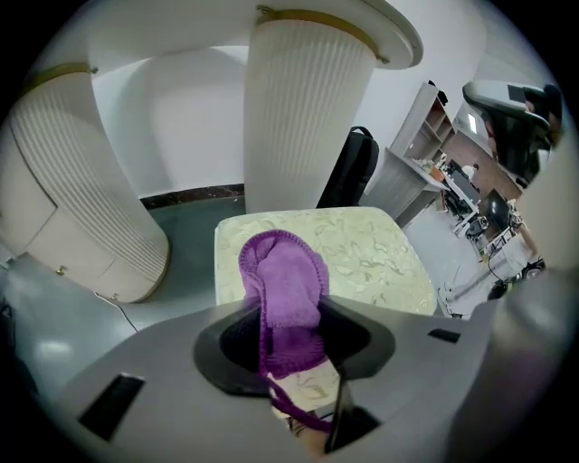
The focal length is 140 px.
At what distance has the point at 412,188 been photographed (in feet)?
2.55

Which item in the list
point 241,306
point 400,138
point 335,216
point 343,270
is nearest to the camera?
point 241,306

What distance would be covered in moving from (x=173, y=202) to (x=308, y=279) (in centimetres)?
88.6

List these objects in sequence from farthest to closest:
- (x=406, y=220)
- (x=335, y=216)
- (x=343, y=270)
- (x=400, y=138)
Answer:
(x=406, y=220), (x=400, y=138), (x=335, y=216), (x=343, y=270)

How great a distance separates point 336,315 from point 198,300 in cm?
55.8

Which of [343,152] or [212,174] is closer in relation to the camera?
[343,152]

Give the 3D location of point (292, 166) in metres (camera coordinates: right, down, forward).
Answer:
(0.002, -0.149, 0.306)

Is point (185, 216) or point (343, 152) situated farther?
point (185, 216)

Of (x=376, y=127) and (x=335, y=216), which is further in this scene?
(x=376, y=127)

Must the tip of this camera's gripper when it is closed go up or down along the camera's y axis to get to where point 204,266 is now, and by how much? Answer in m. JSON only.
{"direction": "down", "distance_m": 0.100}

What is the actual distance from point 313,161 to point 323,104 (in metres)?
0.13

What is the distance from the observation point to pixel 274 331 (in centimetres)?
8.1

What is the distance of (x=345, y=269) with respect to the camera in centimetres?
15.4

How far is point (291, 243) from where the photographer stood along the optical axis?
0.12m

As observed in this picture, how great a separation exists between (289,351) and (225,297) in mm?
78

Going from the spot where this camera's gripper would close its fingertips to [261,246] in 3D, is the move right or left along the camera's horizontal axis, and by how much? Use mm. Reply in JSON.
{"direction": "left", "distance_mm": 35}

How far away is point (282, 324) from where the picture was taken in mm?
83

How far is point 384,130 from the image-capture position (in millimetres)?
704

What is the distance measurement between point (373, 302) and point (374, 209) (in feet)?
0.62

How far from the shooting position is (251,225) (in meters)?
0.17

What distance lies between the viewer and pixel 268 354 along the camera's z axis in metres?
0.07

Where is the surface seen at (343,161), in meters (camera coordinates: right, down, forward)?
(0.231, -0.307, 0.554)

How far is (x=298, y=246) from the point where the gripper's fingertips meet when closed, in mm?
40

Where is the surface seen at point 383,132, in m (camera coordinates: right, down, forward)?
(0.627, -0.669, 0.714)

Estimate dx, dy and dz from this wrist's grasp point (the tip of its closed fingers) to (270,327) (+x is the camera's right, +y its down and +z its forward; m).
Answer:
(-0.022, 0.015, -0.028)

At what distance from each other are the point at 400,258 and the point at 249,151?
0.38 meters

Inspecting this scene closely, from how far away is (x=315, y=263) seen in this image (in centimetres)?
11.3
